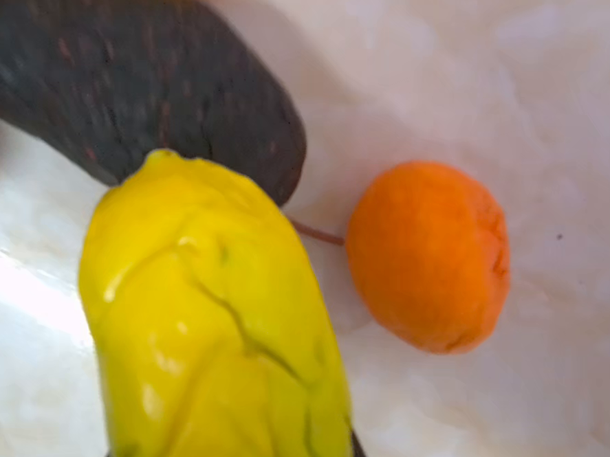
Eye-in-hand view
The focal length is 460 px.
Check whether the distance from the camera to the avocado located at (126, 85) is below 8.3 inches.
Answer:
yes
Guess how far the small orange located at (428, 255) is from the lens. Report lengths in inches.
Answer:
Roughly 4.8 inches.
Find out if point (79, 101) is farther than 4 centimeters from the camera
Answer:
yes
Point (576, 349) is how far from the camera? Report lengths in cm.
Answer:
It's 19.1 centimeters away.
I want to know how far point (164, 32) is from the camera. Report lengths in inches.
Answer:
About 3.9 inches from the camera.
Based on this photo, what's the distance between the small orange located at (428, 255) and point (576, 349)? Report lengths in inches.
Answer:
Around 4.0 inches, point to point.
